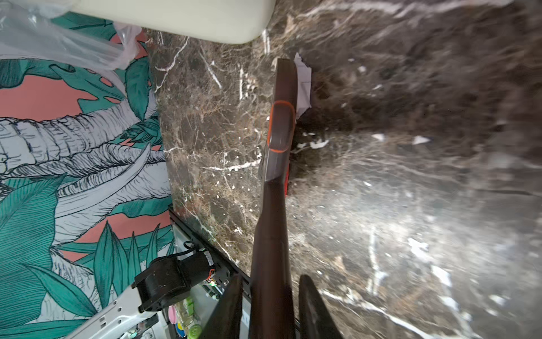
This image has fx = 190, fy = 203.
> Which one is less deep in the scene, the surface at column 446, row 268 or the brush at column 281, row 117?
brush at column 281, row 117
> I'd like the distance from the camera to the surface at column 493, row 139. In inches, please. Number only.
4.6
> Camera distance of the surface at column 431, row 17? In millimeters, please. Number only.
125
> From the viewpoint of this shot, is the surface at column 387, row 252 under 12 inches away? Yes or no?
Yes
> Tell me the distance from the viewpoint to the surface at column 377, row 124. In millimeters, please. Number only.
159
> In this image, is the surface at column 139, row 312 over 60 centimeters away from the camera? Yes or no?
No
